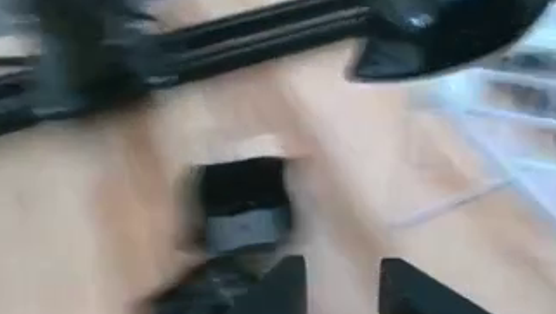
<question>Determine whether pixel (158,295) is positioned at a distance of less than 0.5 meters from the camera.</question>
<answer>yes</answer>
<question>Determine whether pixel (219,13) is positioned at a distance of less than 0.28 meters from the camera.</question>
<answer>no</answer>
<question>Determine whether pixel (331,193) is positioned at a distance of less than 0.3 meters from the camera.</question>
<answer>no</answer>
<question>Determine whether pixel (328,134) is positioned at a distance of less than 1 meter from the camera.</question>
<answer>yes</answer>
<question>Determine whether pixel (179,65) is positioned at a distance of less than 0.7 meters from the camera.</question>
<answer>yes</answer>
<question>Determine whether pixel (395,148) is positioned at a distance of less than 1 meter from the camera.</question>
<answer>yes</answer>
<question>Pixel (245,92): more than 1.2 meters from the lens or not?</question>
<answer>no</answer>
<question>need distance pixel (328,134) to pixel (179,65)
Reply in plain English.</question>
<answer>Roughly 0.169 meters in a straight line.</answer>
